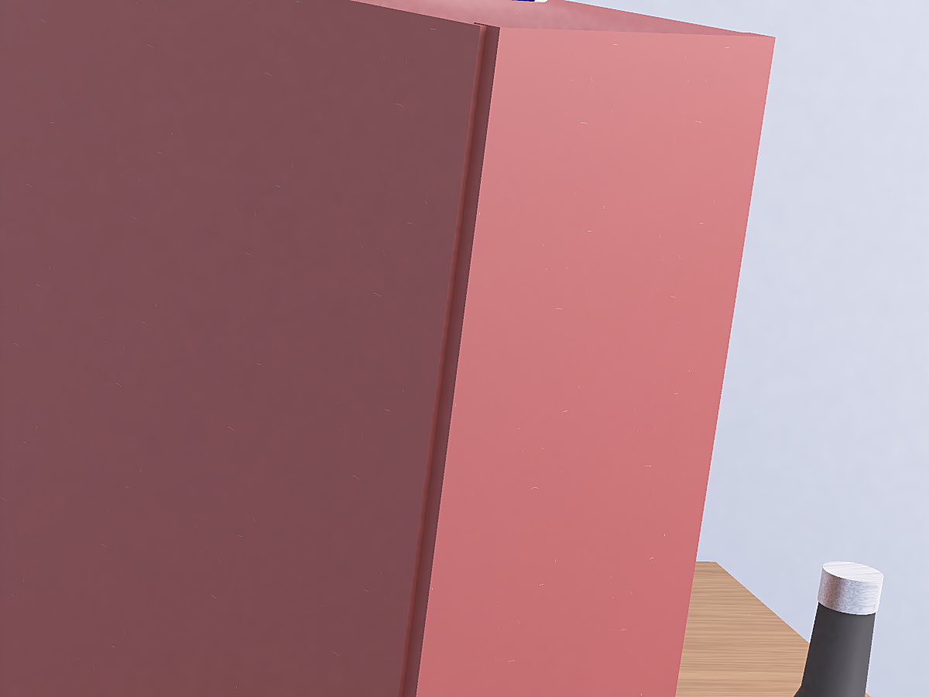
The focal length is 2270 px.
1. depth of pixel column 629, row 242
Roughly 36.1 inches from the viewpoint.
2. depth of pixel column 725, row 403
Roughly 155.8 inches from the viewpoint.
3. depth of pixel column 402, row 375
Roughly 34.2 inches from the viewpoint.
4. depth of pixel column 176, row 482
Roughly 38.0 inches from the viewpoint.
